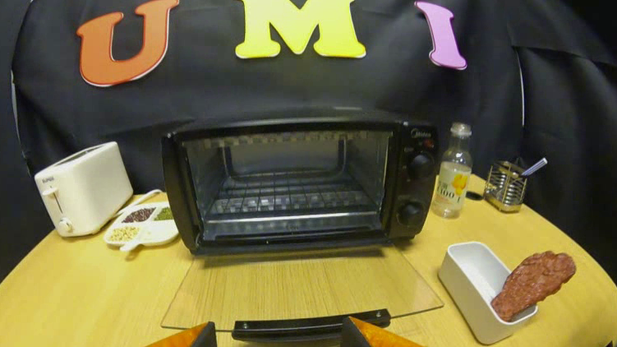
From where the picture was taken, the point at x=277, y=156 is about 53 cm away.
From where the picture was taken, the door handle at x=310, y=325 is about 18 cm away.
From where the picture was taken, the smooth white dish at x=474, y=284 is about 21 cm away.
